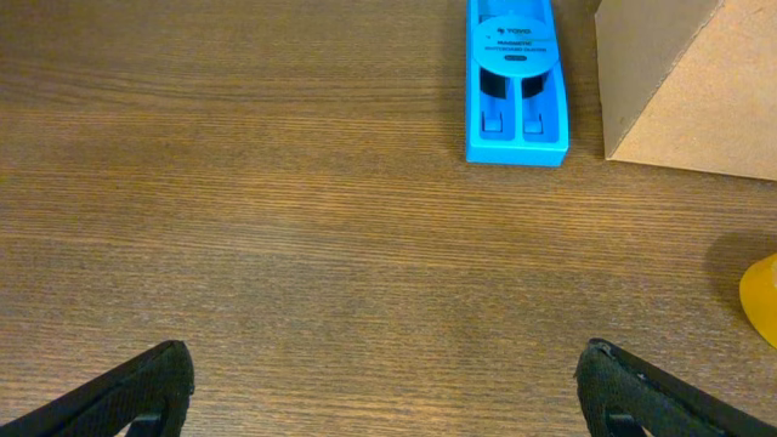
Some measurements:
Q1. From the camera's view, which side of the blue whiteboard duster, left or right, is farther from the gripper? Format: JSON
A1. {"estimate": "right"}

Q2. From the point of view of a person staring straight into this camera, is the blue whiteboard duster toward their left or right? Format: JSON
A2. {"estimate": "left"}

